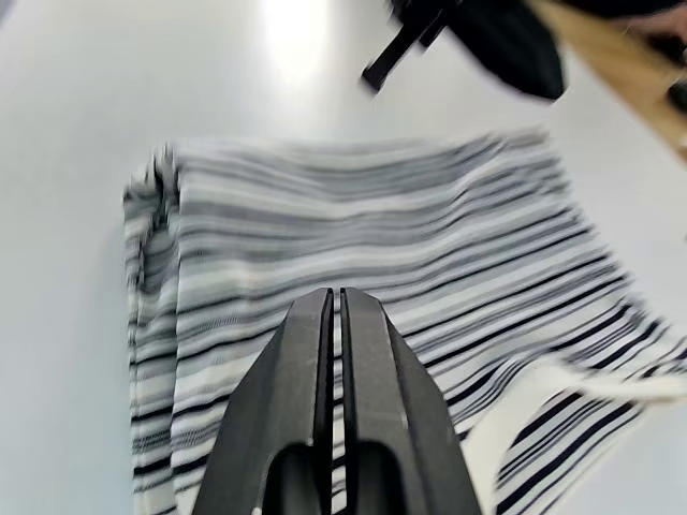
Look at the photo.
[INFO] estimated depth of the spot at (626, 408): 18.8 centimeters
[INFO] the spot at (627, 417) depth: 18.6 centimeters
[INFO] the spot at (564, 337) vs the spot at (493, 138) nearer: The spot at (564, 337)
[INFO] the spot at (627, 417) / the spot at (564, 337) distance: 5.3 centimeters
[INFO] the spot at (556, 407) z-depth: 17.9 centimeters
